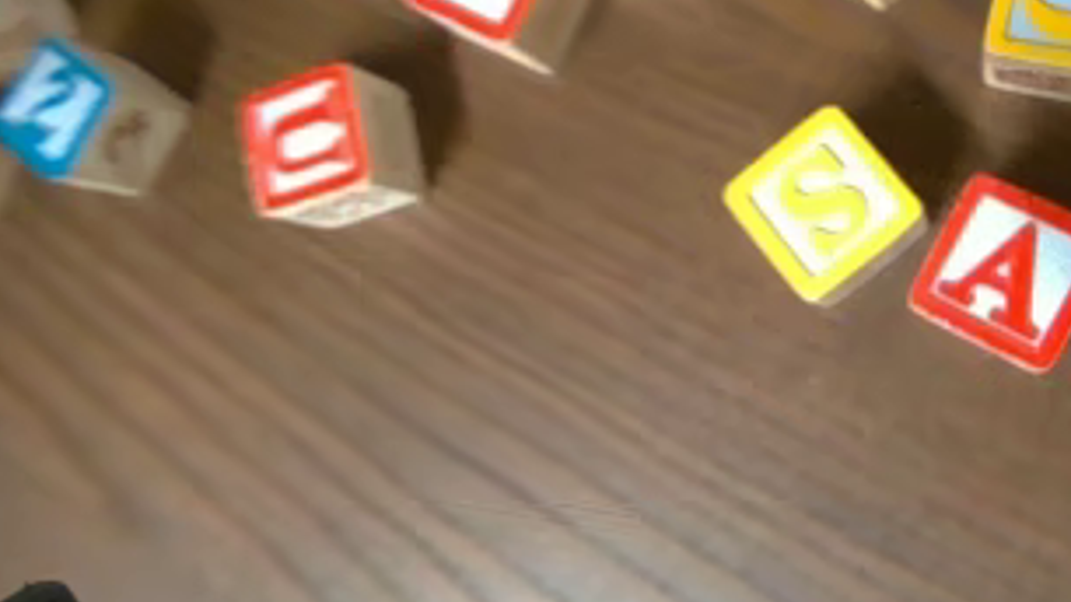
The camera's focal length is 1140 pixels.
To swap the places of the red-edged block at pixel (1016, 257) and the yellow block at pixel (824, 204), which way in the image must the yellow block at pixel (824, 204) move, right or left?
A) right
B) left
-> A) right
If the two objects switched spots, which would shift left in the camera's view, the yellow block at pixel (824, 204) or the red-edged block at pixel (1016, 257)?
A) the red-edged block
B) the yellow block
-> A) the red-edged block
